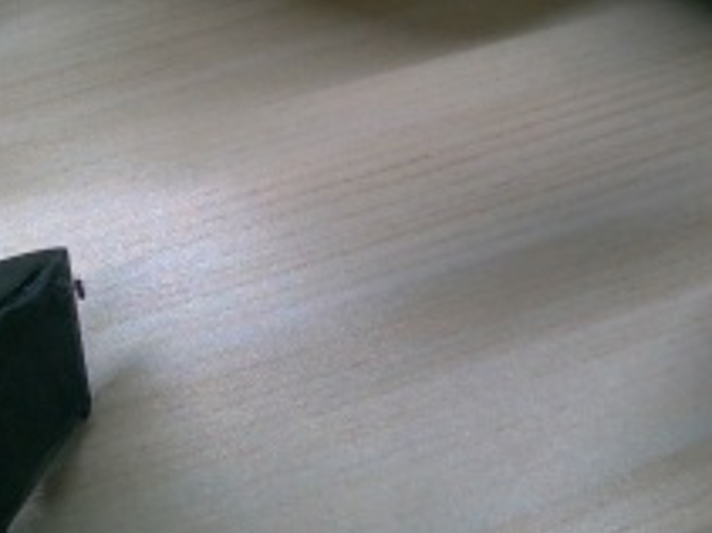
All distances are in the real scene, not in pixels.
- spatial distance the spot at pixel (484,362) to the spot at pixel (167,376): 4.3 centimeters
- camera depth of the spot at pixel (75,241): 10.9 centimeters
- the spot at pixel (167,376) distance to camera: 10.1 centimeters
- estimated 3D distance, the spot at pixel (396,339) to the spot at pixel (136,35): 6.9 centimeters
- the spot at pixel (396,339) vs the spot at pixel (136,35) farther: The spot at pixel (136,35)
